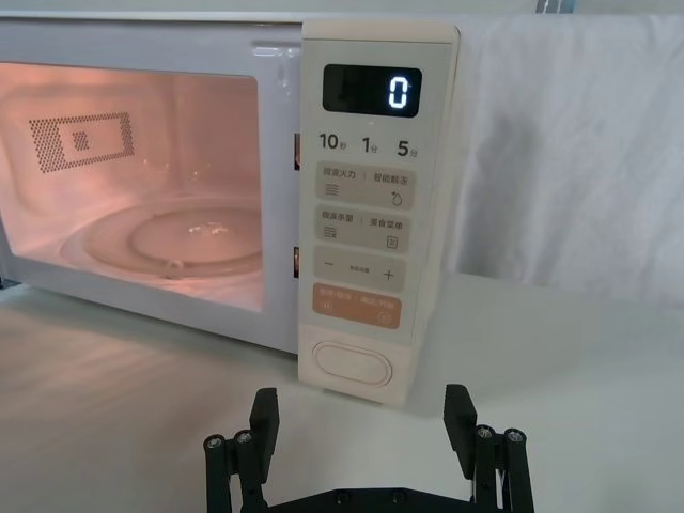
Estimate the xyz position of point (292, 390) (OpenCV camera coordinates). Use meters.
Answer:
(-0.037, 0.101, 0.322)

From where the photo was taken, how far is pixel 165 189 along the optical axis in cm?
58.7

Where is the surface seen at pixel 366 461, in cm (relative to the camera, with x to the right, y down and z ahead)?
(1.6, 12.9, 26.9)

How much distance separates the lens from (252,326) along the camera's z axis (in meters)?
0.326

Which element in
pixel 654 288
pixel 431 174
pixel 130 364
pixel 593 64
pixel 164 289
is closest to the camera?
pixel 431 174

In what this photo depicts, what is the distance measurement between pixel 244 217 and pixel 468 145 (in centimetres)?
30.5

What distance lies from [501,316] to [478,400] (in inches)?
5.42

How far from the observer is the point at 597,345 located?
1.311 feet

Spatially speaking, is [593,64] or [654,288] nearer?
[593,64]

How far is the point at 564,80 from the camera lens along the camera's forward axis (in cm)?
49.6

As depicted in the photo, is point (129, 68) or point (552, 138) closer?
point (129, 68)

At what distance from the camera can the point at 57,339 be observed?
360 millimetres

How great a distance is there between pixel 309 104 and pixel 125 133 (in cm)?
39.2

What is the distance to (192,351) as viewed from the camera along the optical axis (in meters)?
0.357

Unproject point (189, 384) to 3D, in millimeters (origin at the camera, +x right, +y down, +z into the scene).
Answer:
(-116, 96, 322)

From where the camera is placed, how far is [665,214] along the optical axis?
1.700ft

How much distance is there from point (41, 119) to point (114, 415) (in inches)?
12.06

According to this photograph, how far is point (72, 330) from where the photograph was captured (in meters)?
0.372

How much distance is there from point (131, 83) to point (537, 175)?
0.526 meters

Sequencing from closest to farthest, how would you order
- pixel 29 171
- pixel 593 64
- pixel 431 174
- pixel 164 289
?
pixel 431 174, pixel 164 289, pixel 29 171, pixel 593 64

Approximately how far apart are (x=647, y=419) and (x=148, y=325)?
1.380 feet

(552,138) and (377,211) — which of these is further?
(552,138)

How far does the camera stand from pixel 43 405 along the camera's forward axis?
294mm
